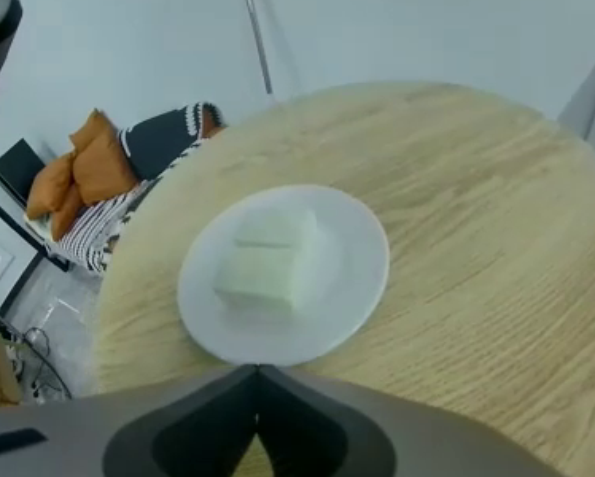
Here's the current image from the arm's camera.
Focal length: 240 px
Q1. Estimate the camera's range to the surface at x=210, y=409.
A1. 2.6 inches

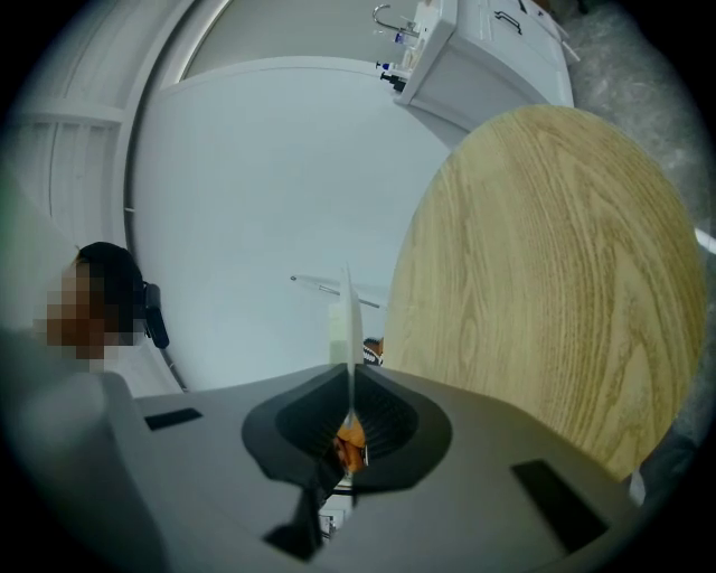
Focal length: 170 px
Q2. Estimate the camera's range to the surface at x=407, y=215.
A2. 30.0 inches

